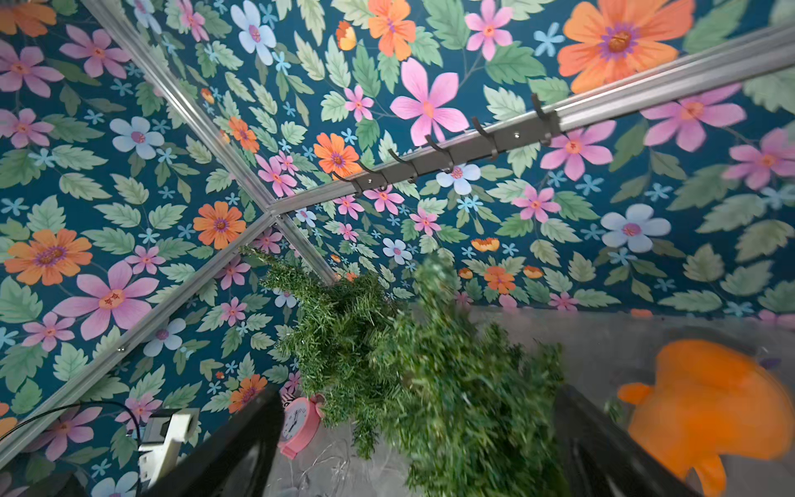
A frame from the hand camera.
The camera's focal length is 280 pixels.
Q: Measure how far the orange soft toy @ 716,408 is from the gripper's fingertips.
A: 44.5 cm.
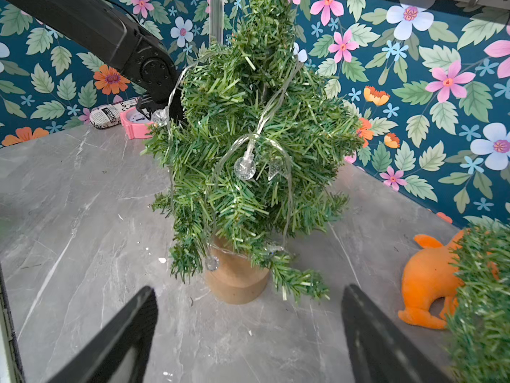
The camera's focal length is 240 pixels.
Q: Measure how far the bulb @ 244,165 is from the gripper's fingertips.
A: 10.7 cm.
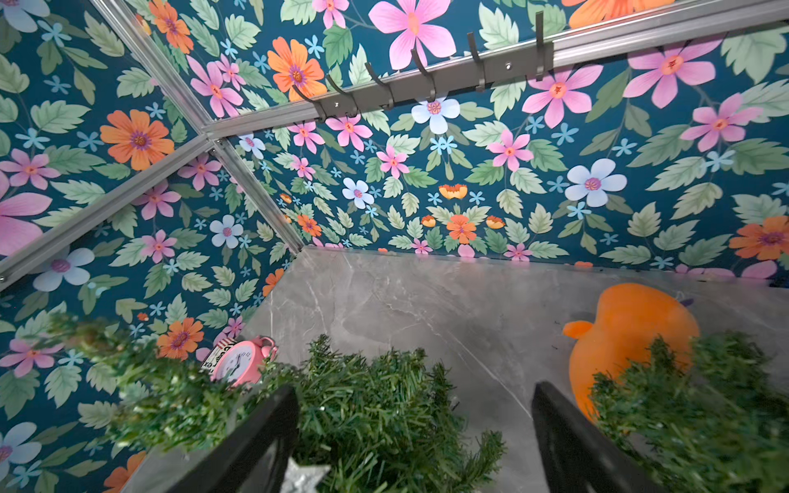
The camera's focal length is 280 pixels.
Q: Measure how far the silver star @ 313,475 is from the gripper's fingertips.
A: 12.4 cm.
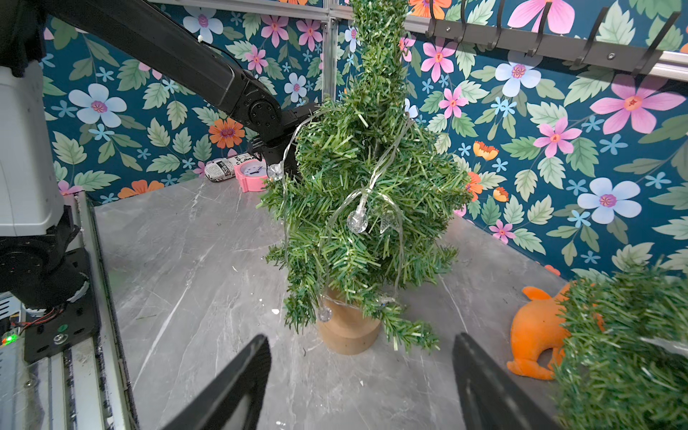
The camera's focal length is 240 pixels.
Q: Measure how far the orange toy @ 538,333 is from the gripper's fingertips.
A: 42.8 cm.
